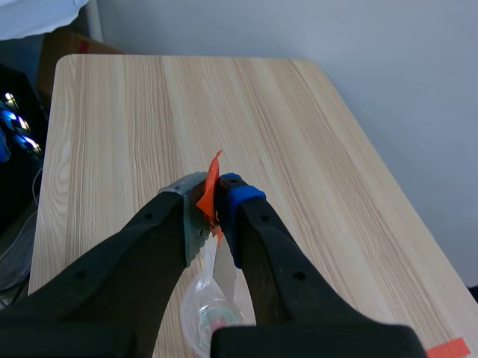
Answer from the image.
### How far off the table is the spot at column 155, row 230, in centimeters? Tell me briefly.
It's 31.6 cm up.

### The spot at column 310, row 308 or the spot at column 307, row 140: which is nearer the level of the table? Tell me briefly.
The spot at column 307, row 140 is lower.

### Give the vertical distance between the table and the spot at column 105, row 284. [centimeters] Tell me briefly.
It's 32.7 cm up.

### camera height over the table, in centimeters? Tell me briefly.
The camera is at 39.6 cm.

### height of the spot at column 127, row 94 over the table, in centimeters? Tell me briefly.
Its height is 0.0 cm.

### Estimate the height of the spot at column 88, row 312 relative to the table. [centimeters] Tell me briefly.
It's 32.8 cm up.

